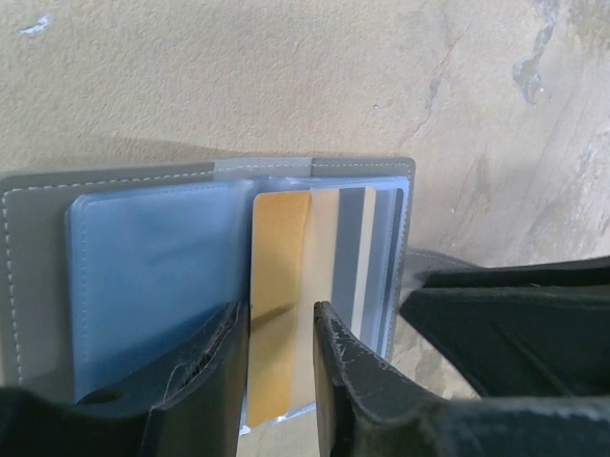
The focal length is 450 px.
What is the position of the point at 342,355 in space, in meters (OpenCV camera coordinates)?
(0.008, 0.027, 0.095)

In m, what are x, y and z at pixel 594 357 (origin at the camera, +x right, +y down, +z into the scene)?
(0.093, 0.042, 0.142)

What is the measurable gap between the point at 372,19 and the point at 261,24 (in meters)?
0.049

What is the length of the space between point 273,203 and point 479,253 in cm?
16.1

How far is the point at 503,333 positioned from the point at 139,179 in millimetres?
131

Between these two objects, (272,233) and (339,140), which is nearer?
(272,233)

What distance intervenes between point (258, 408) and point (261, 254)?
0.190 ft

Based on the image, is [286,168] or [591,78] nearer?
[286,168]

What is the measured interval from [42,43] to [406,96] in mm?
133

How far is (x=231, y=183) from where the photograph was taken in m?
0.141

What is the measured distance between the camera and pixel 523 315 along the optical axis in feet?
0.499

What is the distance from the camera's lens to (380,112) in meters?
0.180

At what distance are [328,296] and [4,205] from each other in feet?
0.357

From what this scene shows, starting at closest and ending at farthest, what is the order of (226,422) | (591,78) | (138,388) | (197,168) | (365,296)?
(138,388)
(226,422)
(197,168)
(365,296)
(591,78)

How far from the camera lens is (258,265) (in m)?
0.144

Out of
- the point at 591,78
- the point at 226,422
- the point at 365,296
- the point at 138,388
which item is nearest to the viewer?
the point at 138,388

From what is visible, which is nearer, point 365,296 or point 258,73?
point 258,73

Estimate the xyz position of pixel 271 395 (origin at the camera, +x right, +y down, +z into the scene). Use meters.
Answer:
(-0.012, 0.060, 0.161)

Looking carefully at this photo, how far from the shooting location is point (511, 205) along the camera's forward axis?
0.267 metres

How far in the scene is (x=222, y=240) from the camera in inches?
5.46

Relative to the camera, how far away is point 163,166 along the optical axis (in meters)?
0.130

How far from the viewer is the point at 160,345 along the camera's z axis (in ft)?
0.444

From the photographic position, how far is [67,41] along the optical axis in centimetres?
10.8
